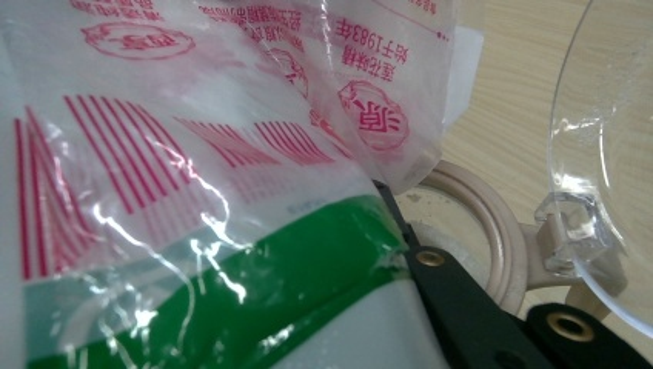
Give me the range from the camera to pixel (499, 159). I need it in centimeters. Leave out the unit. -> 22.9
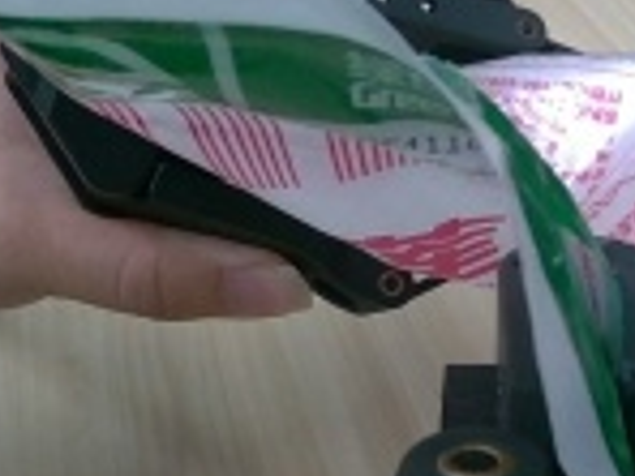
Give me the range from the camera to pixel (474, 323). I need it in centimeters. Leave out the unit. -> 31.1
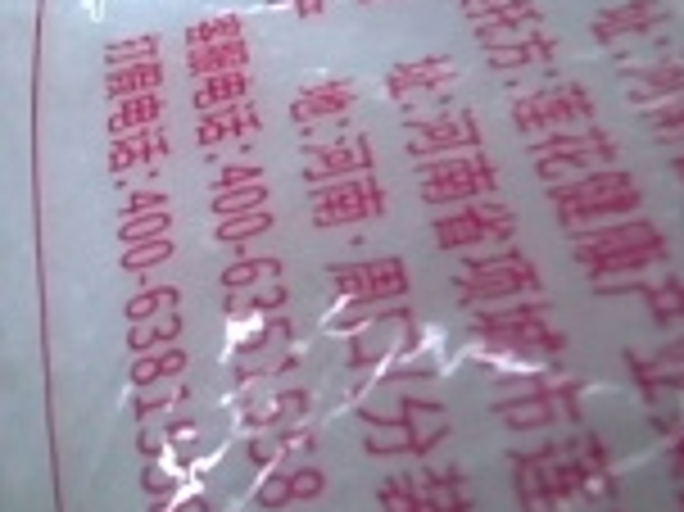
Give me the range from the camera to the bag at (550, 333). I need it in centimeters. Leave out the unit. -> 6.6
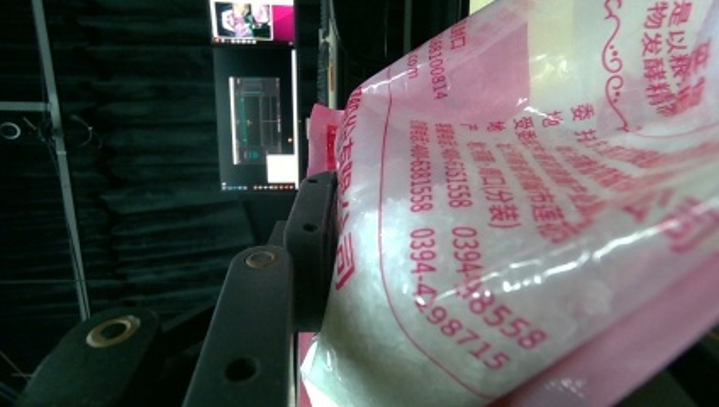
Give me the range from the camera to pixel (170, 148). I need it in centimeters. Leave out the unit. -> 281.8
